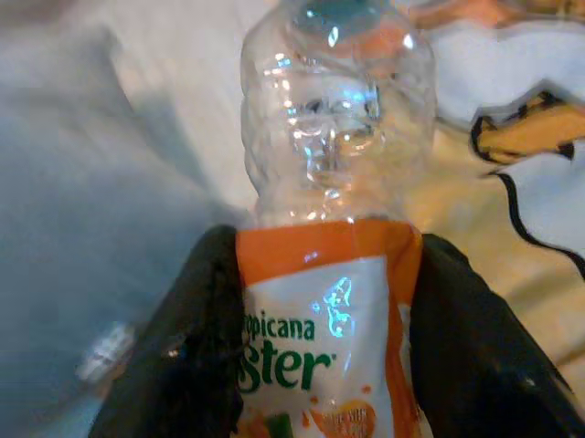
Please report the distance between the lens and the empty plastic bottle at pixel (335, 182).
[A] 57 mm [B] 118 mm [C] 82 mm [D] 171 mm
[C] 82 mm
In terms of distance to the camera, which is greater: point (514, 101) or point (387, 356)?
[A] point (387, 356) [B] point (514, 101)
[B] point (514, 101)
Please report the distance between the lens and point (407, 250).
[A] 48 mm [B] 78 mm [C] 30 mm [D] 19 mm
[B] 78 mm
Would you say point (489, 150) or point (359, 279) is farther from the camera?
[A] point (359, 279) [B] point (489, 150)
[B] point (489, 150)
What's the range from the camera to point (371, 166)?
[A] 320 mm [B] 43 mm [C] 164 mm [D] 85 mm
[D] 85 mm
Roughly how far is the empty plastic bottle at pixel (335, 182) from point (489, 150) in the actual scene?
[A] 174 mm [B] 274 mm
[A] 174 mm
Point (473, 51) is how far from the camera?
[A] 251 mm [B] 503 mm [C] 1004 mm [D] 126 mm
[A] 251 mm
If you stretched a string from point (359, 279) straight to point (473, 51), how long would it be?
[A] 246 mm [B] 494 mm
[A] 246 mm
